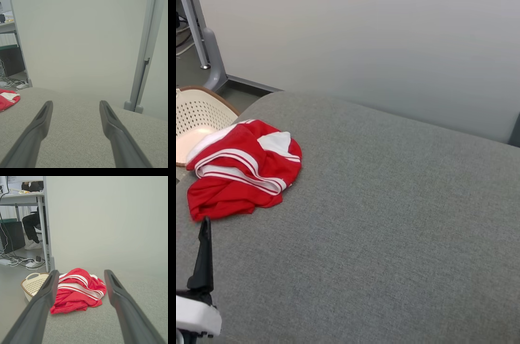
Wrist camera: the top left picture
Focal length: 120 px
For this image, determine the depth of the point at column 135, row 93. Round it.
70 cm
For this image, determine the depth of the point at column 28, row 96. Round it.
52 cm
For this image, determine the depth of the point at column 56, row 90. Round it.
102 cm
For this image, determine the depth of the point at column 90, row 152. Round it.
25 cm
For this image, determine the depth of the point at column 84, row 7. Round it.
67 cm
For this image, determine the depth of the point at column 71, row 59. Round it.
83 cm
